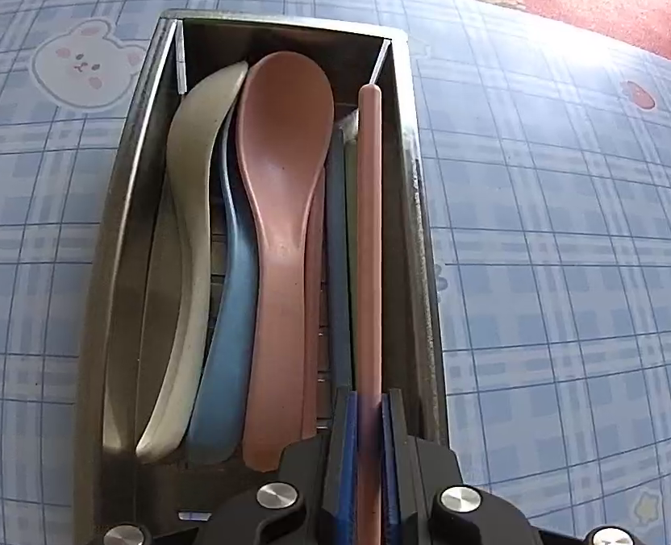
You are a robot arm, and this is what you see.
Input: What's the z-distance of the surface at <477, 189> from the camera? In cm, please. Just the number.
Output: 20.6
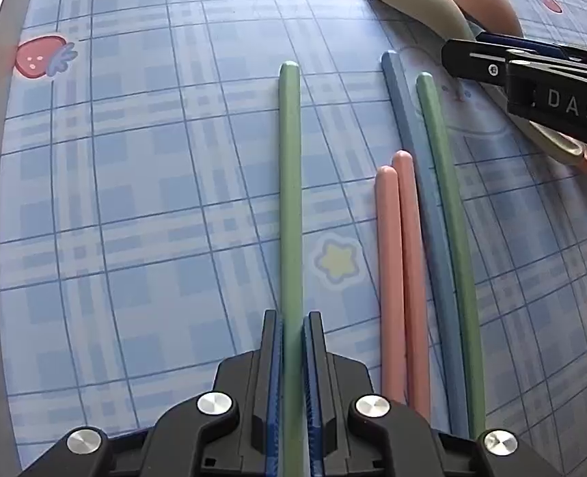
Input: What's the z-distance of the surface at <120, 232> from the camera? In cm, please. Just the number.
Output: 12.8
